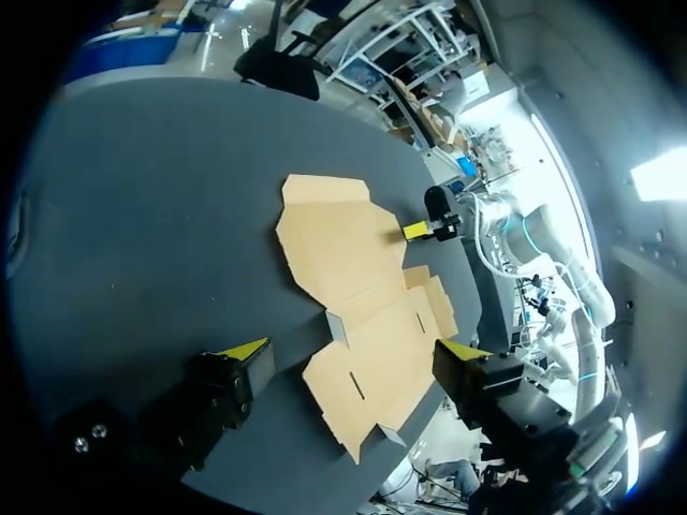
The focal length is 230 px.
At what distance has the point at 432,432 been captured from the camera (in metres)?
1.490

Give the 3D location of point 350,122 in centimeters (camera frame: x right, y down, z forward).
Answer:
(-0.6, -34.7, 47.2)

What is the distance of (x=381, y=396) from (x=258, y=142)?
39.8 centimetres

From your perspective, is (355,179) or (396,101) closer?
(355,179)

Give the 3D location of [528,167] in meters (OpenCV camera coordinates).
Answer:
(3.479, -1.924, 3.141)

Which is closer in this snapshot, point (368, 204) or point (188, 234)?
point (188, 234)

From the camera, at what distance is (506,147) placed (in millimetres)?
3337

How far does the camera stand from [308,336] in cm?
23.4

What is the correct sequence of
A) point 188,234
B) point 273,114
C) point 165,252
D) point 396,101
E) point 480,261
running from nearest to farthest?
point 165,252, point 188,234, point 273,114, point 480,261, point 396,101

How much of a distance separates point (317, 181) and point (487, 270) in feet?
3.785

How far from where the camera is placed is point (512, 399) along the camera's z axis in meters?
0.052

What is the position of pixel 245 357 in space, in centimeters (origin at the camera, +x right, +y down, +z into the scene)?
(-4.4, 3.8, 7.9)

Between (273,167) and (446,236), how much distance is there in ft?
1.095

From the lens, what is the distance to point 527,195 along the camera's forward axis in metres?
3.305

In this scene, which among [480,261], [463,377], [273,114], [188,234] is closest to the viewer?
[463,377]

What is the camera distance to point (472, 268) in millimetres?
1166

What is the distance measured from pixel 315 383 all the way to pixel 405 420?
0.179 metres

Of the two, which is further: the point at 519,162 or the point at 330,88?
the point at 519,162

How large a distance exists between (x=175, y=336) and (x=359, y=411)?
0.226m

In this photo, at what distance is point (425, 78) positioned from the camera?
238.7 cm

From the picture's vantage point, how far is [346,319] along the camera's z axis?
0.911 ft

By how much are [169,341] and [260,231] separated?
0.494 ft

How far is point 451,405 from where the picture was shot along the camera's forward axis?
1669 millimetres
